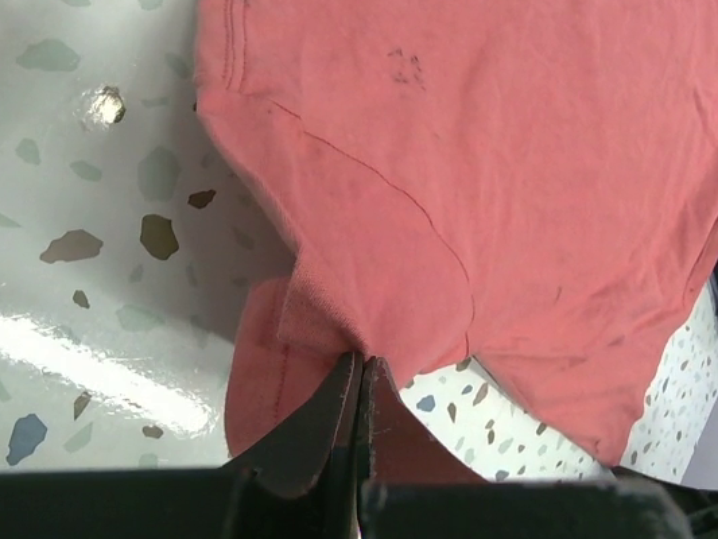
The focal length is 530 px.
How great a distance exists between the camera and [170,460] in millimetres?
263

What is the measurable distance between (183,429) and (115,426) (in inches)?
1.27

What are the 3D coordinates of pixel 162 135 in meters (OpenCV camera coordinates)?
(-0.085, -0.058, 0.233)

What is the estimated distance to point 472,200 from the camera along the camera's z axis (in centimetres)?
34.7

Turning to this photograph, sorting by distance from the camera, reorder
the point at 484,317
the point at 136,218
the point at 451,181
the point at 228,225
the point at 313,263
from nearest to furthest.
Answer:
the point at 313,263 → the point at 136,218 → the point at 228,225 → the point at 451,181 → the point at 484,317

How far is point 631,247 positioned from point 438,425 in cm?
26.3

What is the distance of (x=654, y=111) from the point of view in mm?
473

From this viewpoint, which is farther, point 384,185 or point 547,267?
point 547,267

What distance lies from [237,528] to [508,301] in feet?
1.214

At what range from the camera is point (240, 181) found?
10.10 inches

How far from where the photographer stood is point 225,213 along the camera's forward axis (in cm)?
25.6

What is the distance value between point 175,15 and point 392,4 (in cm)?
11.8

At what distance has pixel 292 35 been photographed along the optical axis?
10.08 inches

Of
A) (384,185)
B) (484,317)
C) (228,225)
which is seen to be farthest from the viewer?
(484,317)

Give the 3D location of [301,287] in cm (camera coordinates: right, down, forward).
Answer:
(-1.8, 0.6, 16.5)

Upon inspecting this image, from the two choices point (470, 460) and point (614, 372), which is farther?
point (614, 372)

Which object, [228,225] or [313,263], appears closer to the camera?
[313,263]

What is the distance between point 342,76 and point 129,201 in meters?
0.124

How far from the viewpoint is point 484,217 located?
0.357 m

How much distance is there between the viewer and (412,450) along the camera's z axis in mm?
80

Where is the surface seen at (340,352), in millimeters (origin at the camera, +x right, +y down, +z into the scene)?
(-6, 25, 162)

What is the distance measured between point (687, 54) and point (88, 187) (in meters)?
0.539

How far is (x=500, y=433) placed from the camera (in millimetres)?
430
